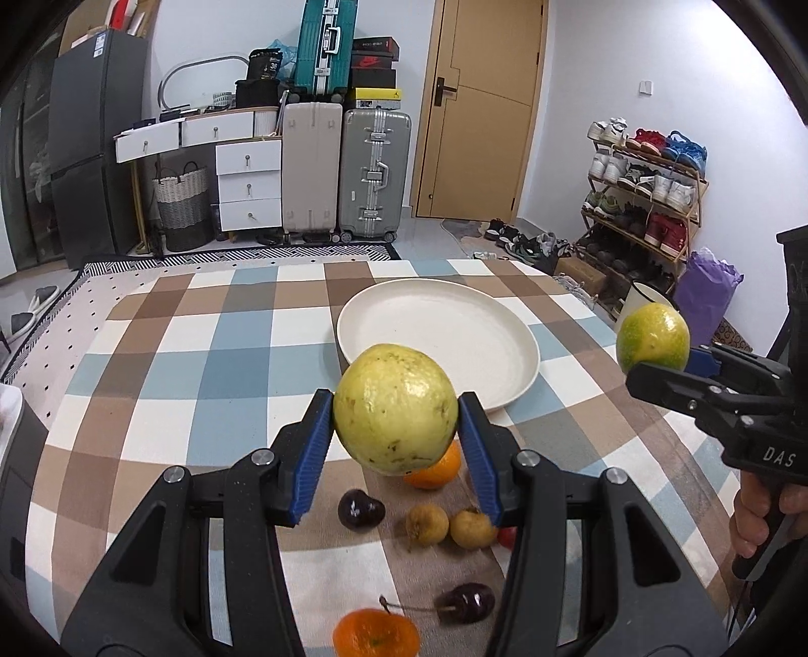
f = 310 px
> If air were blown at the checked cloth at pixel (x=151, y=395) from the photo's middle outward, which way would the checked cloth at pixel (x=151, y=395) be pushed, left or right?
Left.
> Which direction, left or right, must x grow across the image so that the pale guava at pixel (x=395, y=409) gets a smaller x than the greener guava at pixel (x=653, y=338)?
Right.
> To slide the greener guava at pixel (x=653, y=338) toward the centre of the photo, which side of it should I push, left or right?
Right.
